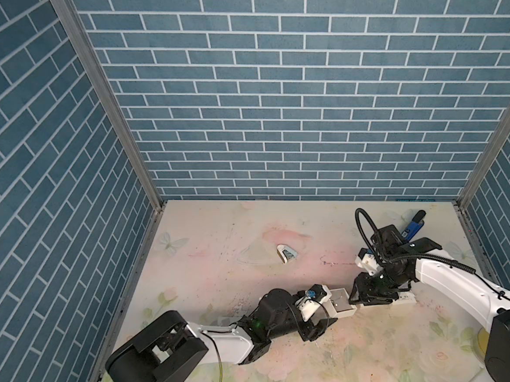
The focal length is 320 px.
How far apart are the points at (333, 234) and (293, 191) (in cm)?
22.8
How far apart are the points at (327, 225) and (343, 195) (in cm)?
16.9
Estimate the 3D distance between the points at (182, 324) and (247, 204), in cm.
77.7
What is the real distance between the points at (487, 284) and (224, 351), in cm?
46.2
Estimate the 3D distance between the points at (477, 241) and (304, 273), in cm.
66.6
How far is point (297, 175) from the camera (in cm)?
117.6
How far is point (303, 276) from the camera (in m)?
1.03
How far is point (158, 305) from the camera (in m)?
0.96
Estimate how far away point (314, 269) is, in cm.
107.2
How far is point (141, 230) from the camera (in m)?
1.17
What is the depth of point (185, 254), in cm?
108.3
